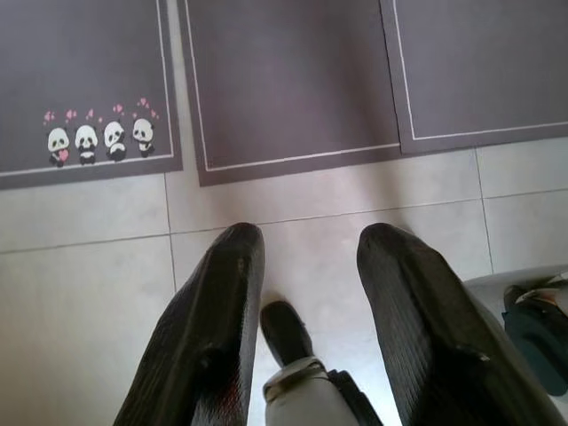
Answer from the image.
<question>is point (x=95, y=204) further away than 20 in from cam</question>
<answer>yep</answer>
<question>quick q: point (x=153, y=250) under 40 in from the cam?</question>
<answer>yep</answer>
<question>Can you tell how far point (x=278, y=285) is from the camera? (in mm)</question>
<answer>640 mm</answer>
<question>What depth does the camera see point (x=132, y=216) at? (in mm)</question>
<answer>632 mm</answer>
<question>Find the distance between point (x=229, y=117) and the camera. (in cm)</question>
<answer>64.2 cm</answer>
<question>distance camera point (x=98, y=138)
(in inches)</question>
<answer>24.8 in</answer>
